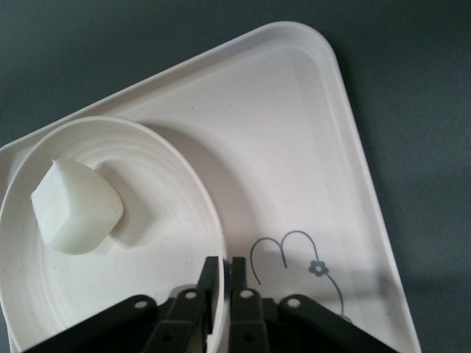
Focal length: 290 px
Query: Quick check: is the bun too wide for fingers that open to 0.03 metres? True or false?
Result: true
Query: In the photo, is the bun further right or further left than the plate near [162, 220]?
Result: left
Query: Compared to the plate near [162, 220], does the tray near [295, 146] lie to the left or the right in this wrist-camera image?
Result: right
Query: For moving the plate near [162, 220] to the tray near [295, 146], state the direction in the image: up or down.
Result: up
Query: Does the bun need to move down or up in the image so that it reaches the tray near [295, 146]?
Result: up
